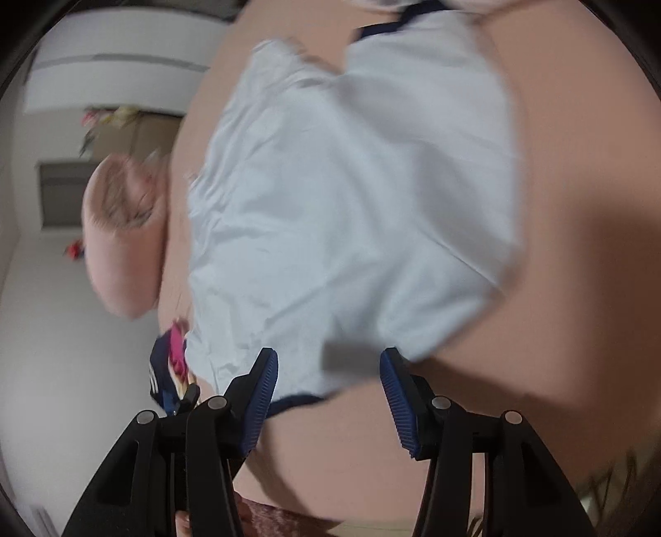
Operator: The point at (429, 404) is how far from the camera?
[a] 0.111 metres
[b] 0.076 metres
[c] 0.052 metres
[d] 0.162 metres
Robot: [b]
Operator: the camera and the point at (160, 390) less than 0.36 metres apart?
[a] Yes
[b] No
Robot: [b]
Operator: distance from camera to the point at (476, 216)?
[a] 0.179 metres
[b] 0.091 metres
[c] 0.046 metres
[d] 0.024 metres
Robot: [b]
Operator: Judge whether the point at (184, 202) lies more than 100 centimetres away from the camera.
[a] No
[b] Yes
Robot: [a]
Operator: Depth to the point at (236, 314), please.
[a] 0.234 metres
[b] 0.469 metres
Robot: [a]
